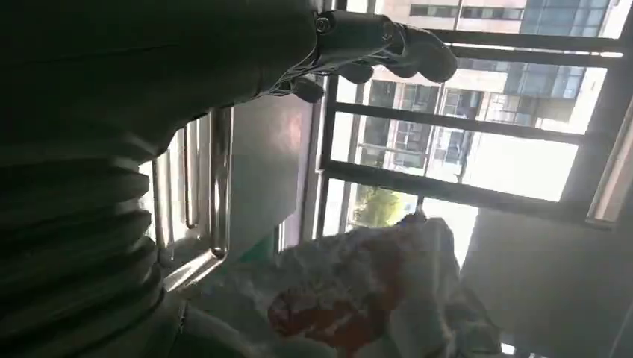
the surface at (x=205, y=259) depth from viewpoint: 44.9cm
